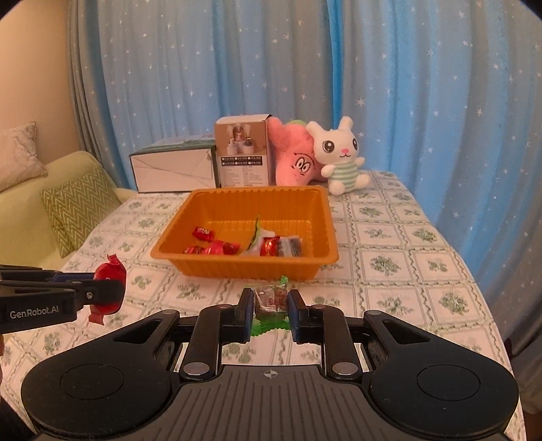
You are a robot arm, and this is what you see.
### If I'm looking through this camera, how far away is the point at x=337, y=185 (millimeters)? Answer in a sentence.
Along the camera's viewing axis, the point at x=337, y=185 is 569 millimeters out.

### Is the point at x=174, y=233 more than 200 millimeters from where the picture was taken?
yes

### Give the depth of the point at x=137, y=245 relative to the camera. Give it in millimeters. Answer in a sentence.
In camera coordinates, the point at x=137, y=245 has a depth of 475 millimeters.

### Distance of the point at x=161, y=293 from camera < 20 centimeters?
no

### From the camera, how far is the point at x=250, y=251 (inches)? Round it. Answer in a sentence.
The camera is separated from the point at x=250, y=251 by 16 inches.

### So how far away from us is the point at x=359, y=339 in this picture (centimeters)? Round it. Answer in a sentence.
In camera coordinates, the point at x=359, y=339 has a depth of 8 centimeters.

